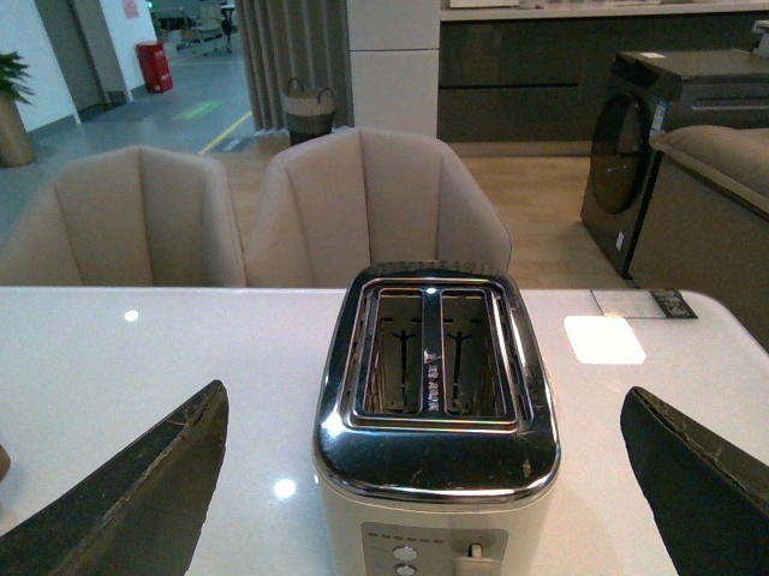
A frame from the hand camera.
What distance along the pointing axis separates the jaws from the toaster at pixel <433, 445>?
About 122 millimetres
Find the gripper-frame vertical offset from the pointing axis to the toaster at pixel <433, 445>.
Down: 148 millimetres
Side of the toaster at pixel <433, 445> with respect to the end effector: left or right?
Right
